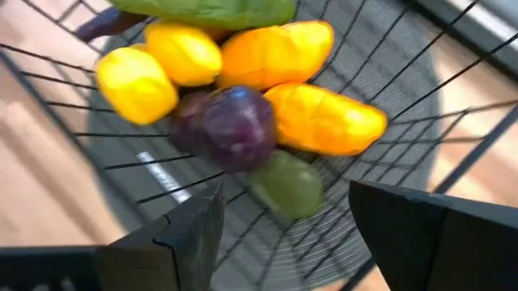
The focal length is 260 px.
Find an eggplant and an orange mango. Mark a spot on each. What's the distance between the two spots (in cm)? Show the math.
Eggplant: pixel (223, 118), depth ≈ 18.2 cm
Orange mango: pixel (273, 55), depth ≈ 22.4 cm
Offset in the image plane ≈ 6.9 cm
Depth offset = 22.4 - 18.2 = 4.2 cm
Total distance = sqrt(offset in the image plane^2 + depth offset^2) = sqrt(6.9^2 + 4.2^2) = 8.1 cm
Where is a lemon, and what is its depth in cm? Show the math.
Position in the image: (137, 89)
Edges: (110, 103), (160, 67)
Span in pixels = sqrt((160 - 110)^2 + (103 - 67)^2) = 62 px
True span ≈ 4.5 cm
Distance from the camera = focal length * true span / span in pixels = 260 * 4.5 / 62 = 18.9 cm
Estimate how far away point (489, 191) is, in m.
0.25
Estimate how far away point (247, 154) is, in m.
0.19
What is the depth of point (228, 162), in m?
0.19
